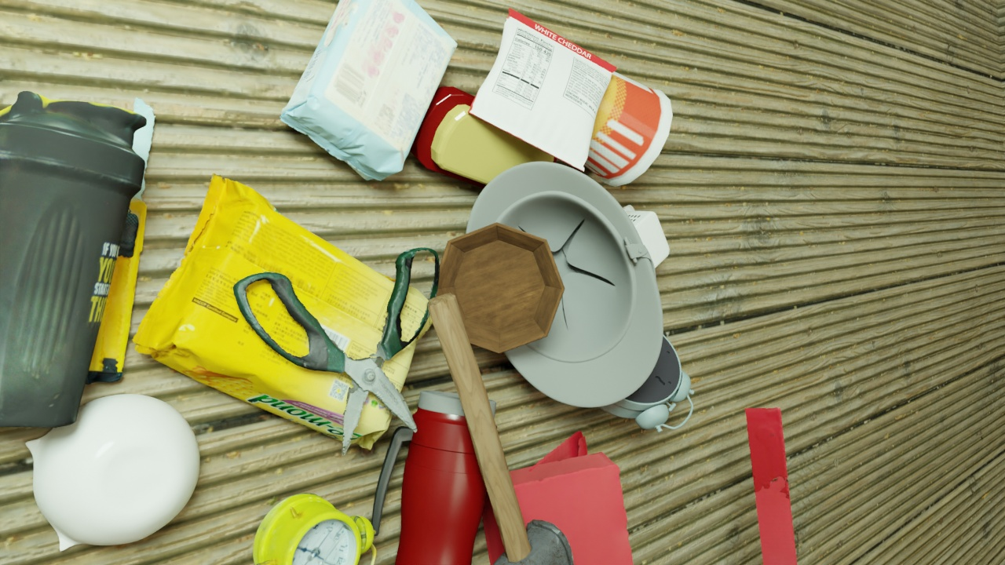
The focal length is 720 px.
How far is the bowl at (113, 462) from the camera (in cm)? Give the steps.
Opposite edges: (32, 471), (199, 471)
Physical size ≈ 12.5 cm
Size in pixels = 199 - 32 = 167 px
Depth = focal length · physical size / size in pixels = 720 · 12.5 / 167 = 53.9 cm
